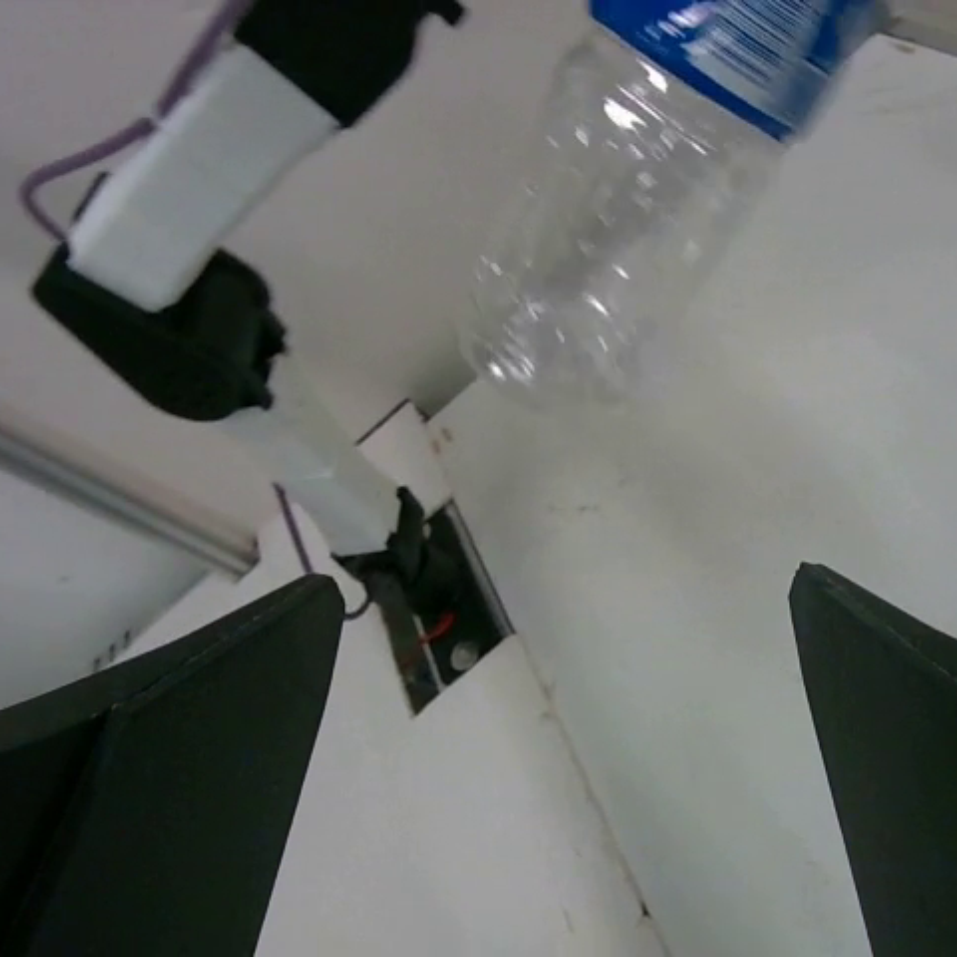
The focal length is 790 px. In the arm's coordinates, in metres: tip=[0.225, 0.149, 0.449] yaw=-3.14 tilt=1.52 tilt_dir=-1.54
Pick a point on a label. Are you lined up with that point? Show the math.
Label: pixel (802, 34)
Going straight down, the gripper lands at: (938, 906)
Gap right in the image ≈ 0.072 m (measured parallel to the ground, though from here the point appears left of the landing spot)
Gap up in the image ≈ 0.180 m
Image right, in the arm's axes = (cos(yaw), sin(yaw)) = (cos(-3.14), sin(-3.14)) = (-1.000, -0.002)
Image up, in the arm's axes = (-sin(yaw), cos(yaw)) = (0.002, -1.000)
Move = gap right · image right + gap up · image up = 0.072 · (-1.000, -0.002) + 0.180 · (0.002, -1.000) = (-0.072, -0.180) m
Goal = tip + move = (0.225, 0.149) + (-0.072, -0.180) = (0.153, -0.031) m
Length of the move = √((-0.072)² + (-0.180)²) = 0.194 m
Lined up (within 0.02 m)? 0.194 ≥ 0.02, so no
